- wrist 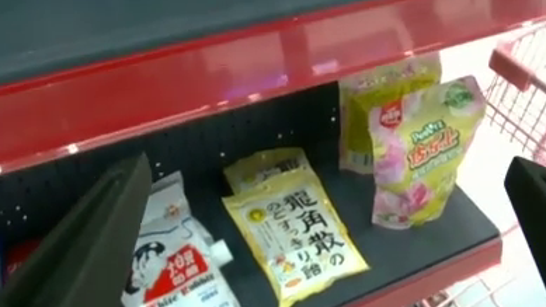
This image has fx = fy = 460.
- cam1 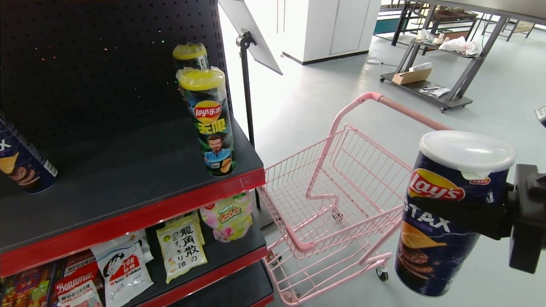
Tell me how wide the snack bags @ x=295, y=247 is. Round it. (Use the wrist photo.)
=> 13 centimeters
